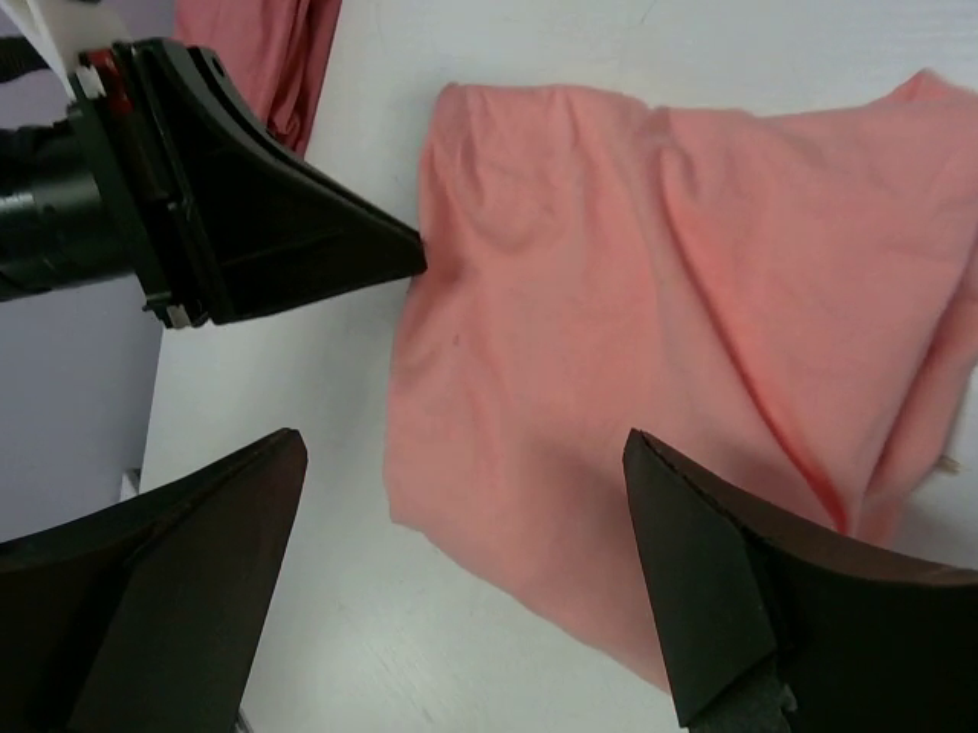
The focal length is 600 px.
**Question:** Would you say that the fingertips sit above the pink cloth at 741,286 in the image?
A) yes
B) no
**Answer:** B)

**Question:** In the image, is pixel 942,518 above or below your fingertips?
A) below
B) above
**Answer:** A)

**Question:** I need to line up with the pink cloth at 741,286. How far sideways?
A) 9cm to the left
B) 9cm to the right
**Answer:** B)

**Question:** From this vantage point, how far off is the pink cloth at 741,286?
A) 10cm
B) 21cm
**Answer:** B)

